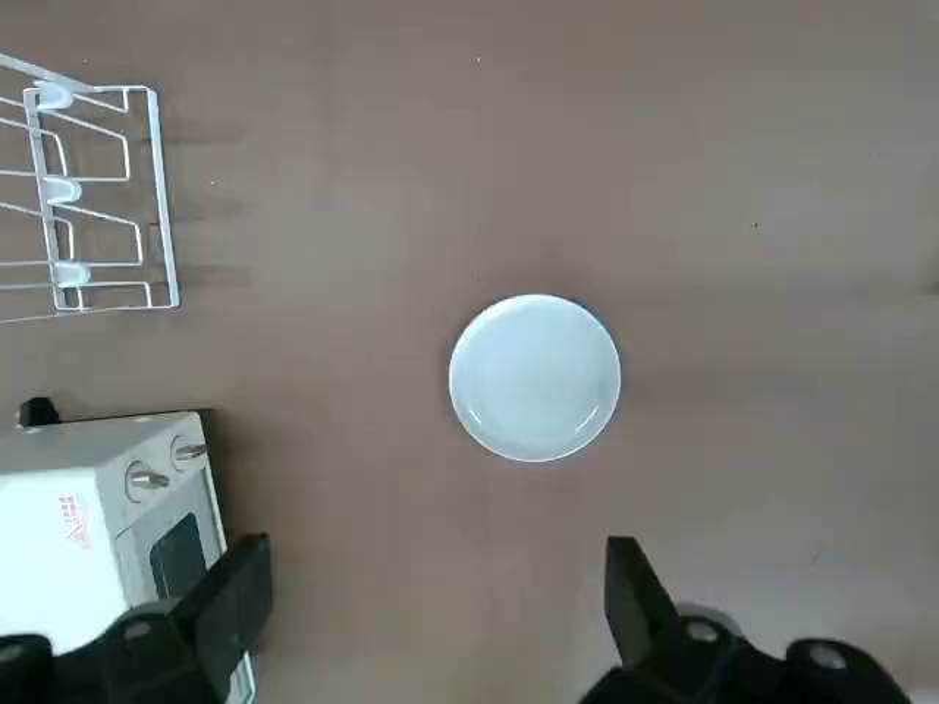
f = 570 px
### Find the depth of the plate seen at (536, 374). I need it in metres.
In camera coordinates, the plate seen at (536, 374) has a depth of 0.629 metres.

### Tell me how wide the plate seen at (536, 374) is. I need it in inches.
The physical width of the plate seen at (536, 374) comes out to 7.3 inches.

